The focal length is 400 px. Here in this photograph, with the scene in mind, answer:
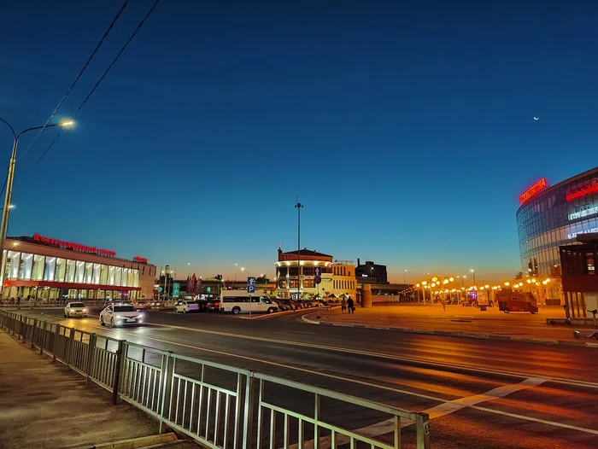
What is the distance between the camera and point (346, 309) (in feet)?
189

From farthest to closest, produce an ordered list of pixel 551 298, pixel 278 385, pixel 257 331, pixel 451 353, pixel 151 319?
pixel 551 298 > pixel 151 319 > pixel 257 331 > pixel 451 353 > pixel 278 385

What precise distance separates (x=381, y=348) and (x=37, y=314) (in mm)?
39314

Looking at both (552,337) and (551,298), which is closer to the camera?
(552,337)

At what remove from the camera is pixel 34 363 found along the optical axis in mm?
11156

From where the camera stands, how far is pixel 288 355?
13906 mm

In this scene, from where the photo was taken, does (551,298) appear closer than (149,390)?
No

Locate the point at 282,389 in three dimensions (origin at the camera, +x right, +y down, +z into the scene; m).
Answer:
(-0.37, 3.71, 8.96)

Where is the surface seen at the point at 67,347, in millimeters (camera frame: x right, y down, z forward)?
(-6087, 3240, 10469)

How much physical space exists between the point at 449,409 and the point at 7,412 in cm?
757

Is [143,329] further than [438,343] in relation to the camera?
Yes

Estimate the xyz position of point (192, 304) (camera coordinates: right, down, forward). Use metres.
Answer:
(-13.69, 10.28, 51.34)

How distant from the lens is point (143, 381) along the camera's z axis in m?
6.66

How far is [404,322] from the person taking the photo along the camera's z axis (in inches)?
1228

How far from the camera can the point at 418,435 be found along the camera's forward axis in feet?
9.14

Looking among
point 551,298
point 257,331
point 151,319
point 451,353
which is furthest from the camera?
point 551,298

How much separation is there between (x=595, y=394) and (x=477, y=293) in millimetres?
75918

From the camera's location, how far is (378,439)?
18.7 ft

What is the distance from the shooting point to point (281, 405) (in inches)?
307

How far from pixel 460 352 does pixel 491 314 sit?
31232mm

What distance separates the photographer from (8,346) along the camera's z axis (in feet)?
47.2

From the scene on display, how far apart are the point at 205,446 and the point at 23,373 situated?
7.11 metres

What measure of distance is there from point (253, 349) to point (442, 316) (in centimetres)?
2942
